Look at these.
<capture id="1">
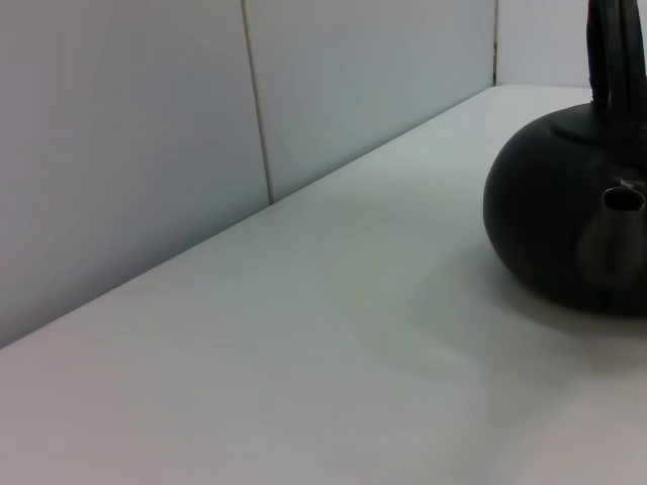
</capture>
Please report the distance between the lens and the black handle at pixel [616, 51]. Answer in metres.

About 0.269 m.

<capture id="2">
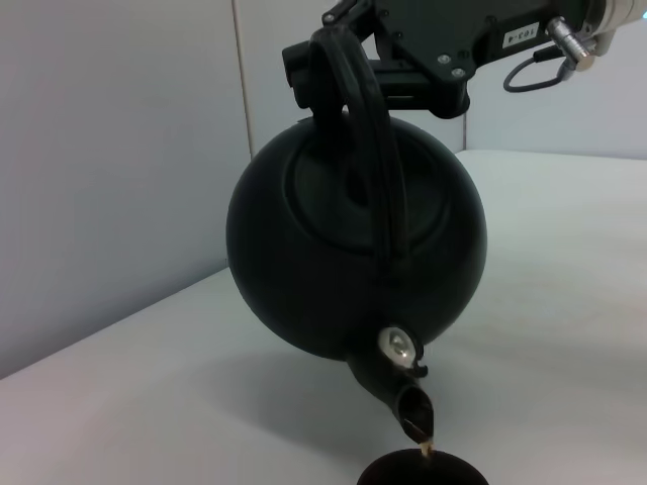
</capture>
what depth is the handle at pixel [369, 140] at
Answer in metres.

About 0.225 m.

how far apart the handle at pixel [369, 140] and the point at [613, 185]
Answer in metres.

About 0.507 m.

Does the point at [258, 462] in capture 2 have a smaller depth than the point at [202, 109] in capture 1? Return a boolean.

True

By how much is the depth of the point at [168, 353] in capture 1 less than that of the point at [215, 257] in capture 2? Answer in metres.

0.206 m.

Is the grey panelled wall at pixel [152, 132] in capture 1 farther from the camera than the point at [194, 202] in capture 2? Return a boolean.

False

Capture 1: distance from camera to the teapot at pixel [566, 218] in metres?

About 0.280 m.

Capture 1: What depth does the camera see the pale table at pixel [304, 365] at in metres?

About 0.300 m.

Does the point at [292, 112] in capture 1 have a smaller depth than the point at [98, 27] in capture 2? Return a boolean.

False

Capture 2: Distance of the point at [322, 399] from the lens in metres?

About 0.342 m.

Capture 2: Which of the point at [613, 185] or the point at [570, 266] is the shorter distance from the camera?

The point at [570, 266].

